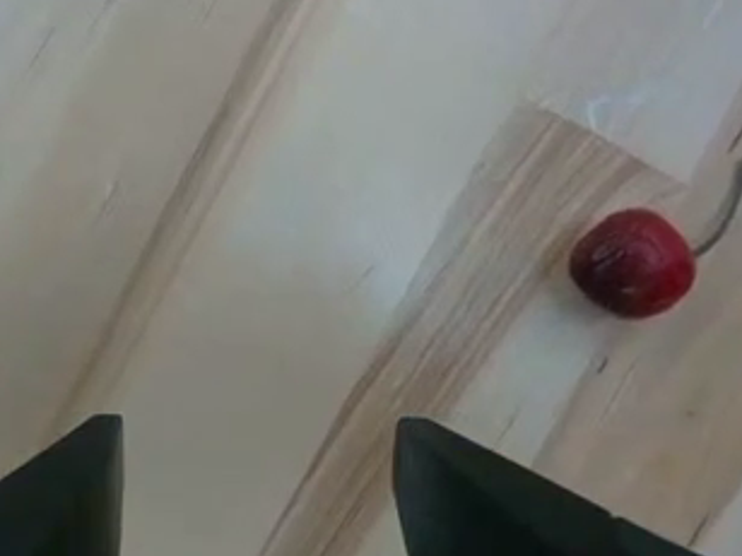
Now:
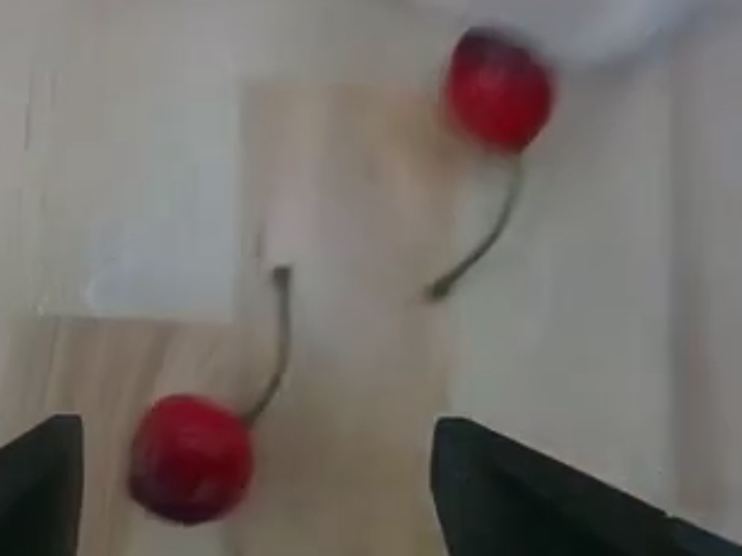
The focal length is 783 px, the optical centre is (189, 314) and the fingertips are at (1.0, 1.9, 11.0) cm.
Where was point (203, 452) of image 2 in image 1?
[652, 261]
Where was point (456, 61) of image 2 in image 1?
out of view
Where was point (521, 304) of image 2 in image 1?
out of view
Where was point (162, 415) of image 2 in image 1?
[630, 219]
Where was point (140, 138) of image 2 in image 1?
[687, 5]
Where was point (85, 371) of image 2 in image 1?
[559, 162]
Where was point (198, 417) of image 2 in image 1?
[661, 233]
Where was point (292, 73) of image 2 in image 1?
out of view
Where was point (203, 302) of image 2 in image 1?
[672, 158]
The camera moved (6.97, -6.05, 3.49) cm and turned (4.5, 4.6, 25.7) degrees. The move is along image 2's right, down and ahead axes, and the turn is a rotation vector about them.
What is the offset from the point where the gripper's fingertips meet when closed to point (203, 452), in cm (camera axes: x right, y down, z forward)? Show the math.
Match in image 1: (652, 261)
Lens distortion: small
With the camera's turn undone = (652, 261) rotated by (-4.5, -4.6, -25.7) degrees = (517, 149)
Parallax in x = 517 - 203 = 314 px
Pixels from centre = 517 - 189 = 328 px
Depth = (focal length * move right - pixels from centre * move ahead) / parallax = (783 * 6.97 - 328 * 3.49) / 314 = (5457.51 - 1144.72) / 314 = 4312.79 / 314 = 13.7 cm
Right of the camera = (x - centre x) * depth / focal length = (203 - 189) * 13.7 / 783 = 0.2 cm
Down from the camera = (y - centre y) * depth / focal length = (452 - 314) * 13.7 / 783 = 2.4 cm
From the fingertips = (right, down, depth) - fingertips = (0.2, 2.4, 13.7) - (1.0, 1.9, 11.0) = (-0.8, 0.5, 2.7) cm
Would the fingertips close on that exact spot? no
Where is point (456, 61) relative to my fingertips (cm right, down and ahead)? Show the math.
Match in image 1: out of view, so can't triangulate
Depth: about 14.7 cm
Right of the camera = (x - centre x) * depth / focal length = (456 - 189) * 14.7 / 783 = 5.0 cm
Down from the camera = (y - centre y) * depth / focal length = (61 - 314) * 14.7 / 783 = -4.7 cm
From the fingertips = (right, down, depth) - fingertips = (5.0, -4.7, 14.7) - (1.0, 1.9, 11.0) = (4.0, -6.6, 3.7) cm
Would the fingertips close on that exact spot? no
